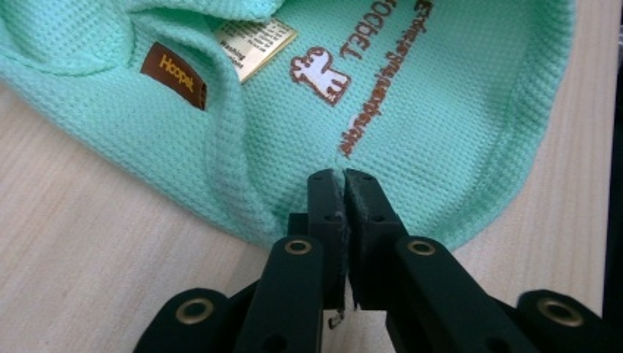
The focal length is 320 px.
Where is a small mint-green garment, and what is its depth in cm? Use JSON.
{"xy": [406, 93], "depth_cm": 12.0}
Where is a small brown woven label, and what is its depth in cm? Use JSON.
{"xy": [169, 69], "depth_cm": 10.2}
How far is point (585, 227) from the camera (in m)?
0.124
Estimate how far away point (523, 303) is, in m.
0.056
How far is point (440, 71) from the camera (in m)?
0.135
